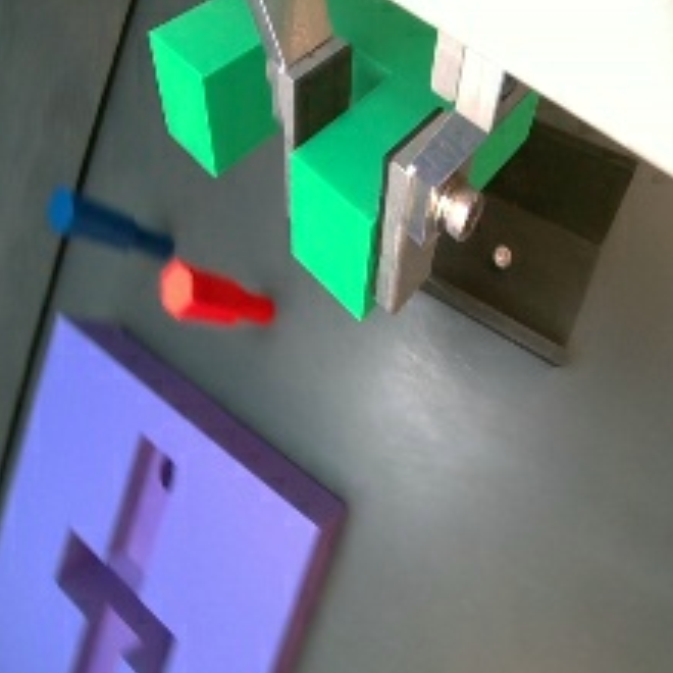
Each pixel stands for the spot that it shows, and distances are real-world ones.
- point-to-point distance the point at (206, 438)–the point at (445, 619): 17.3 cm
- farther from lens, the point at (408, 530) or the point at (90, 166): the point at (90, 166)
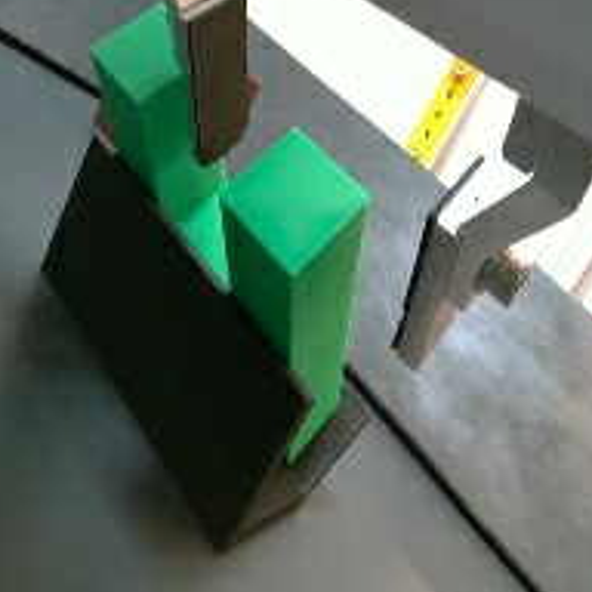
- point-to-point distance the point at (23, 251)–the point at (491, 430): 32.1 cm
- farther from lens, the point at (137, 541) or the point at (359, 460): the point at (359, 460)
